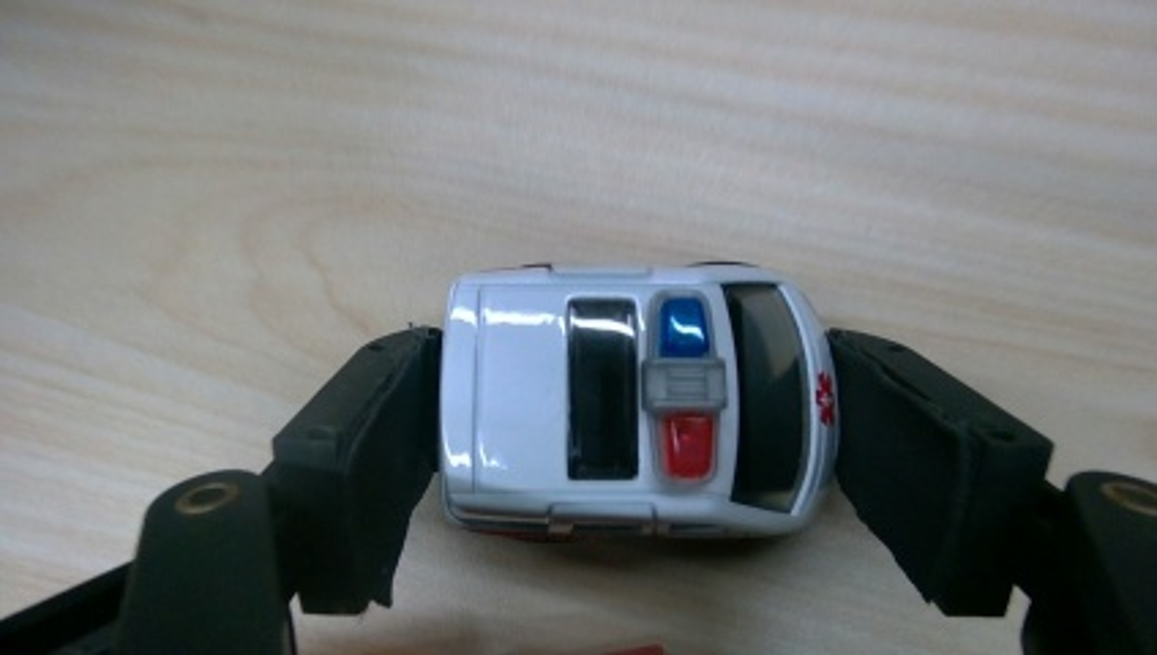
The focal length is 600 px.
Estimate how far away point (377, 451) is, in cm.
6.6
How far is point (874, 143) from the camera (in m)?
0.114
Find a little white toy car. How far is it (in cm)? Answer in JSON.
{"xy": [648, 462], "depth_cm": 6.5}
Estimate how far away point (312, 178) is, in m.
0.116
